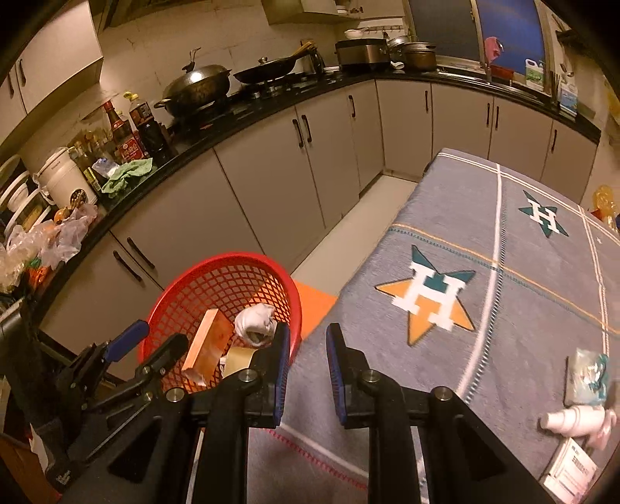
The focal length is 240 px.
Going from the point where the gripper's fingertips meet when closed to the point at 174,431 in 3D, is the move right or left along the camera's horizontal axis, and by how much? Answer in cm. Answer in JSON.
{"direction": "left", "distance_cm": 3.9}

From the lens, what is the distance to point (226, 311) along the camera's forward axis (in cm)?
34.6

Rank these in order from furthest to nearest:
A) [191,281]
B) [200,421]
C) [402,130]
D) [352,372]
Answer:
[402,130], [191,281], [352,372], [200,421]

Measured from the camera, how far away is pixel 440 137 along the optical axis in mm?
1107

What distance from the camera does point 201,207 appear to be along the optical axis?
0.681 metres

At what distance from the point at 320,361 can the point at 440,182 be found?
1.015 feet

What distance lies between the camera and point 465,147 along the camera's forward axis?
1.030m

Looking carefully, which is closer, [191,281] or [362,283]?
[362,283]

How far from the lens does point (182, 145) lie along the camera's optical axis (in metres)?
0.596

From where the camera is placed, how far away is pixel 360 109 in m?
1.089

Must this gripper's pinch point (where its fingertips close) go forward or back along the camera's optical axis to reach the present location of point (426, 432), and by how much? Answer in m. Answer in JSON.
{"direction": "back", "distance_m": 0.072}

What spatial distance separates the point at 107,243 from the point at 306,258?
95.6cm

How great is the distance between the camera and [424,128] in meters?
1.133

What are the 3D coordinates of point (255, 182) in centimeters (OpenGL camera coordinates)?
(-18.2, 30.5, -80.5)

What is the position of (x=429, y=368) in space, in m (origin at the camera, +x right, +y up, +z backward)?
(0.100, -0.081, -0.161)

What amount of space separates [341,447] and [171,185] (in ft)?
2.301

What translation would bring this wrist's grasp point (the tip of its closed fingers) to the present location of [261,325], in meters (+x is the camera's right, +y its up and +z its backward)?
(-0.057, -0.037, -0.162)

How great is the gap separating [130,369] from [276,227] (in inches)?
32.62

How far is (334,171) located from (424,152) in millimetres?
673

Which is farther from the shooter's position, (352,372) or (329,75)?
(329,75)

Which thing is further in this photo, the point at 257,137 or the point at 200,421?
the point at 257,137

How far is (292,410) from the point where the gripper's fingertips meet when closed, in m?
0.083

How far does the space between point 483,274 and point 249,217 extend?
0.789 metres

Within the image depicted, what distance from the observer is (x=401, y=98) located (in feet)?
3.520

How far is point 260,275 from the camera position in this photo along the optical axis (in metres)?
0.291

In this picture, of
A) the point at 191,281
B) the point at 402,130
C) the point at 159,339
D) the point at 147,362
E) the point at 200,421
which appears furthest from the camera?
the point at 402,130

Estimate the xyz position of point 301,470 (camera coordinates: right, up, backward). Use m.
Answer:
(-0.003, -0.151, -0.129)
